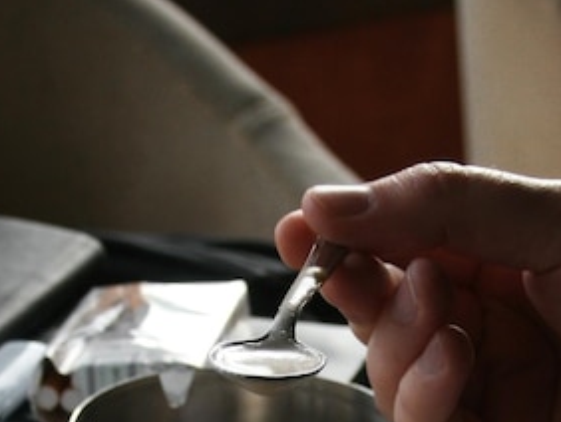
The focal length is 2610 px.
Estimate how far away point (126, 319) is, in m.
0.910
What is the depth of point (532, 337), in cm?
86.5
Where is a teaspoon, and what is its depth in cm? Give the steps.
Location: (281, 333)
Edges: (247, 387), (339, 245)
Apparent size = √((339 - 247)² + (387 - 245)²) = 169 px
Actual size ≈ 4.8 cm
Distance from the camera = focal length · actual size / apparent size = 2610 · 4.8 / 169 = 74.1 cm
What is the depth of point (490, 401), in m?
0.867
